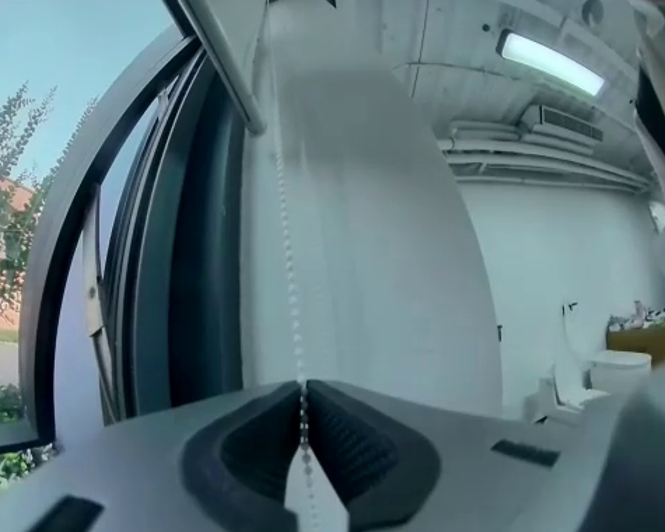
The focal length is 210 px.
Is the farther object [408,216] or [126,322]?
[408,216]

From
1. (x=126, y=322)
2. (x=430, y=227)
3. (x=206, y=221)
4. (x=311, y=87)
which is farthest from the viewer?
(x=311, y=87)

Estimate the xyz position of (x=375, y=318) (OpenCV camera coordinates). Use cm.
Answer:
(3.7, 4.3, 17.2)

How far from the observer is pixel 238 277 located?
18.3 cm

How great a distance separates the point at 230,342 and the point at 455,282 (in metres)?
0.198

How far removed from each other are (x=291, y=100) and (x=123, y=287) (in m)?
0.313

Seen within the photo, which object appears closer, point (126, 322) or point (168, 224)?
point (126, 322)

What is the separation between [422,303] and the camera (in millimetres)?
173

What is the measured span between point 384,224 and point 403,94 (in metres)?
0.216

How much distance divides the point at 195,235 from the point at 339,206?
0.137m

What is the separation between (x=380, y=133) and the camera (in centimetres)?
22.9

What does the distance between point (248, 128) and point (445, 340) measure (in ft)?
1.074

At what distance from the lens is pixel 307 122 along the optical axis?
0.242 m

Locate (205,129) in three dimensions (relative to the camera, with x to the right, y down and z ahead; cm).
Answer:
(-14.5, -16.7, 20.0)

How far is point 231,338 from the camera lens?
154mm

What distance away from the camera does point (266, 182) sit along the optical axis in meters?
0.217

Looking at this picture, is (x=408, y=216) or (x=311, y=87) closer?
(x=408, y=216)

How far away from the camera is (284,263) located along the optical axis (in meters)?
0.190

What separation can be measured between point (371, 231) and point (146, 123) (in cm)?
38.7

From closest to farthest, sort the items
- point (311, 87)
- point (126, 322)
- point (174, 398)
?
point (126, 322) → point (174, 398) → point (311, 87)

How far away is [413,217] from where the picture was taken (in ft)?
0.642

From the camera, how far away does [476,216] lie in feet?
6.444

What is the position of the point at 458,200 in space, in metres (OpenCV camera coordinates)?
(0.128, -0.066, 0.199)
